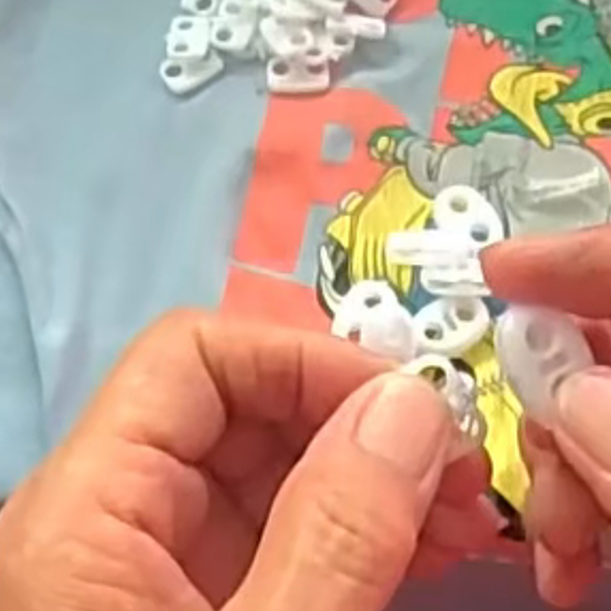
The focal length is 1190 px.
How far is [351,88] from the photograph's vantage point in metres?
0.352

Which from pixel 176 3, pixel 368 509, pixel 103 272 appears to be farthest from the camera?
pixel 176 3

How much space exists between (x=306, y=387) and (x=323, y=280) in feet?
0.390

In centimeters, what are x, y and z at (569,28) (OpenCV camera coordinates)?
(8.0, -8.4, 36.3)

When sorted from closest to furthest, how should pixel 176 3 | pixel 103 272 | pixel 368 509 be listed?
pixel 368 509
pixel 103 272
pixel 176 3

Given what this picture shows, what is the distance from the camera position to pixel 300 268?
33.0 cm

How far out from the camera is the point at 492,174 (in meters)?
0.342

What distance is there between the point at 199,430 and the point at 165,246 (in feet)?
0.428

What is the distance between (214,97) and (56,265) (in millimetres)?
70

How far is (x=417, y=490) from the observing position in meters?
0.198

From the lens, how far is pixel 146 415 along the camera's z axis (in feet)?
0.662

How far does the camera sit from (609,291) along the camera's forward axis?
20.4 centimetres

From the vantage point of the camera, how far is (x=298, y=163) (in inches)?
13.40

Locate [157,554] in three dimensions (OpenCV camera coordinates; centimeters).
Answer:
(-2.4, 4.0, 19.4)

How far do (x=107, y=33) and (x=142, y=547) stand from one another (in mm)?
206

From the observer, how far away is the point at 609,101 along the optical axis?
354 millimetres

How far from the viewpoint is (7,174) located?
0.335 metres

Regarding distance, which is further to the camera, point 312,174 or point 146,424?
point 312,174

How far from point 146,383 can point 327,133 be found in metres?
0.157

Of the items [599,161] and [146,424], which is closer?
[146,424]

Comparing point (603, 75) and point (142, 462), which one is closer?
point (142, 462)

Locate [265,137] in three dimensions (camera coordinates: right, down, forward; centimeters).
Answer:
(-1.1, -4.8, 34.3)
